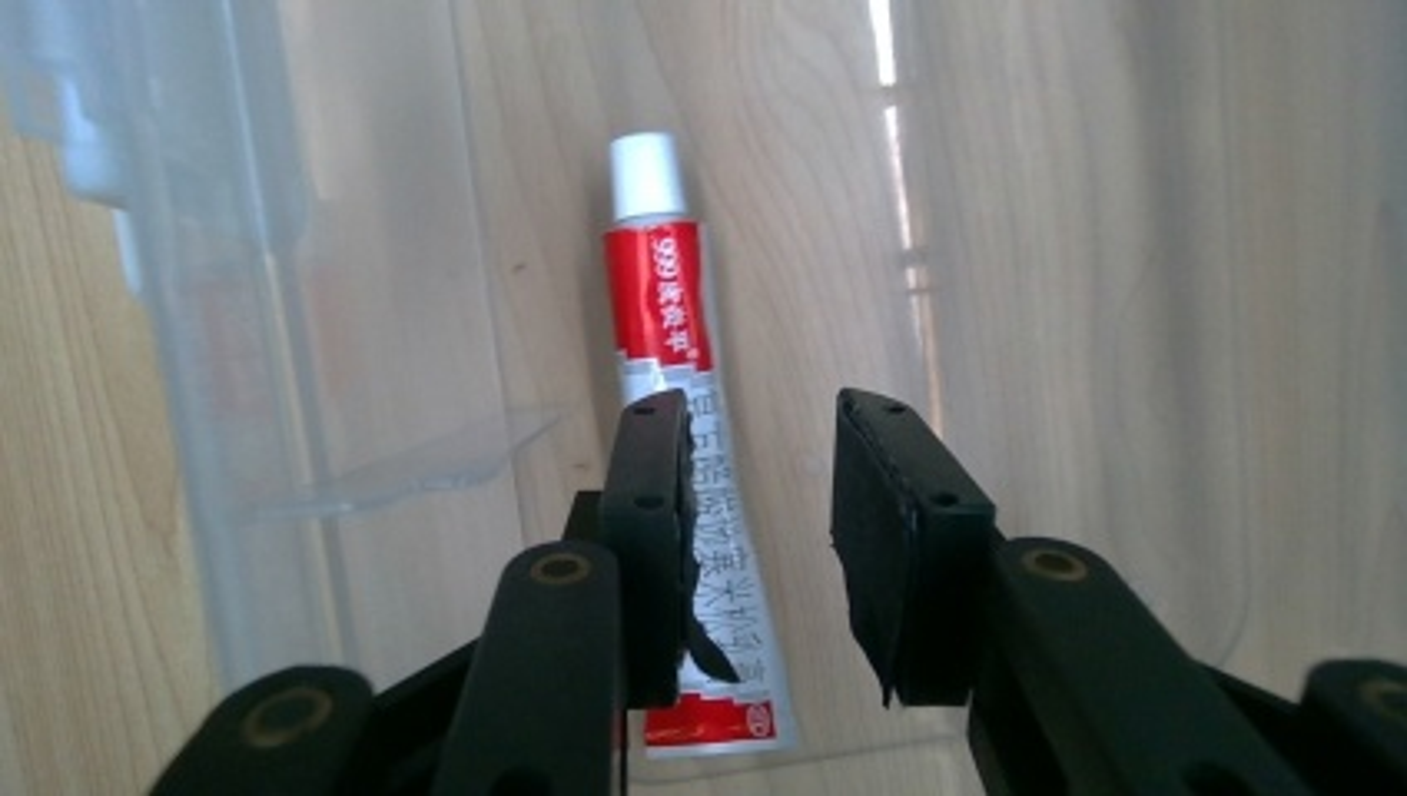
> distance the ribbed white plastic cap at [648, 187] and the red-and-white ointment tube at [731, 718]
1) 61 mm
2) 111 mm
2
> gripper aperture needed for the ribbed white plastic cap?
14 mm
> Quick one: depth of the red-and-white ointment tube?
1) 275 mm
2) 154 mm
2
